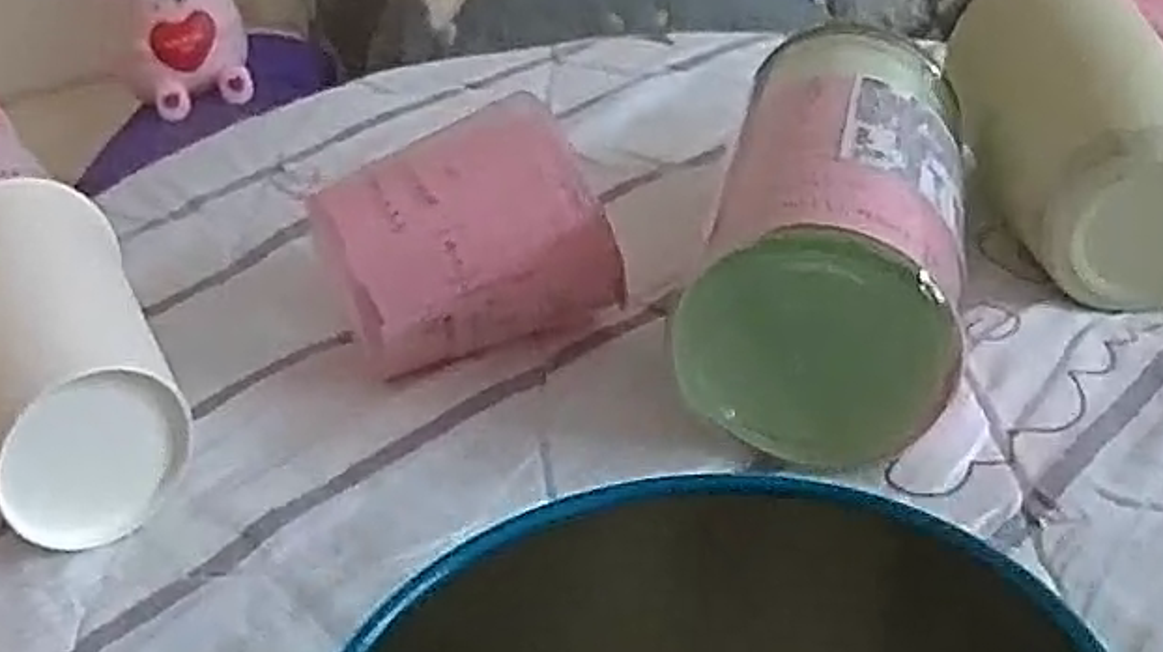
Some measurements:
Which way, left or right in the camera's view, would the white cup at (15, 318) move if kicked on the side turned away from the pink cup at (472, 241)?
Right.
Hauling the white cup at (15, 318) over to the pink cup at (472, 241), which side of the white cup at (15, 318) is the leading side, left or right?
Right.
